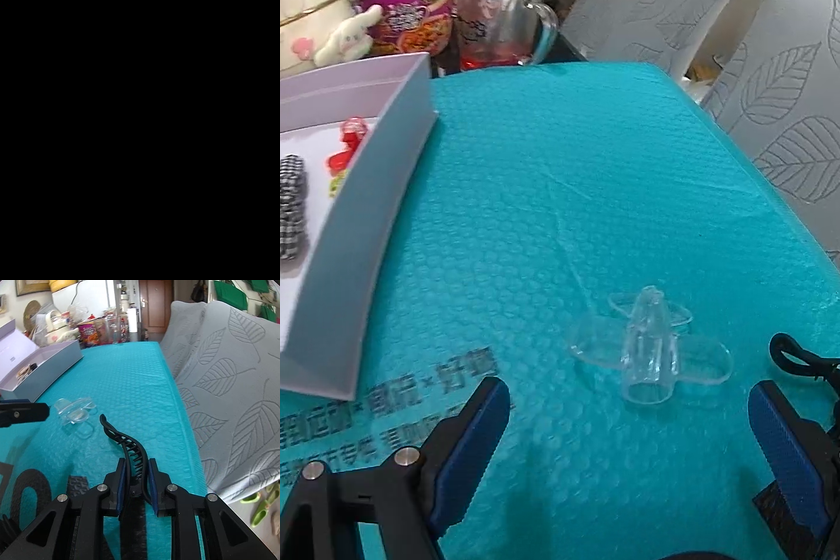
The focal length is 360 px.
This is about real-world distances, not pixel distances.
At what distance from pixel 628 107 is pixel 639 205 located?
0.357ft

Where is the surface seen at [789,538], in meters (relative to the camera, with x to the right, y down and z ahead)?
(0.104, 0.128, 0.114)

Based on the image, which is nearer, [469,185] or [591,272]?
[591,272]

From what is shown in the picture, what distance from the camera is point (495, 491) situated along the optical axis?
0.428ft

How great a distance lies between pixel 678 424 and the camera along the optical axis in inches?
5.88

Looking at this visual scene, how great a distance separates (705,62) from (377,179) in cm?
196.6

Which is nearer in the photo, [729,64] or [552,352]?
[552,352]

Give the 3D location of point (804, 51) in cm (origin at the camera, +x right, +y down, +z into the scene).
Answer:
(25.2, -25.7, 26.5)

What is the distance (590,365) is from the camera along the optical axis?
164mm

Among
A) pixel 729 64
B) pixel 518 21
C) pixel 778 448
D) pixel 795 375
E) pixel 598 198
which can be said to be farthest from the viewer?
pixel 729 64

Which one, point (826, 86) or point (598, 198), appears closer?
point (598, 198)

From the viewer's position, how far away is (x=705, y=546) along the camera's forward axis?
0.117m

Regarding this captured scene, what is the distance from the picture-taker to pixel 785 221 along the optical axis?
216mm

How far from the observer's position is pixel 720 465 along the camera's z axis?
13.8 cm

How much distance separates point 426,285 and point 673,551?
0.175 meters

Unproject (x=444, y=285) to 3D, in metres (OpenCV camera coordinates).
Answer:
(-0.061, 0.003, 0.183)

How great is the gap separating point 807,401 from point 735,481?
0.210 ft

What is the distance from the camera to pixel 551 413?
151 millimetres

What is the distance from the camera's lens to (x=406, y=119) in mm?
199

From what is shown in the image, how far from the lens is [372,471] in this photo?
0.074 metres

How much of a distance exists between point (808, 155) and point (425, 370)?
391 mm

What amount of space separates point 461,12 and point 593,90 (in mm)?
149

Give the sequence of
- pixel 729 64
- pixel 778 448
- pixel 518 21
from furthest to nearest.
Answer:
pixel 729 64
pixel 518 21
pixel 778 448
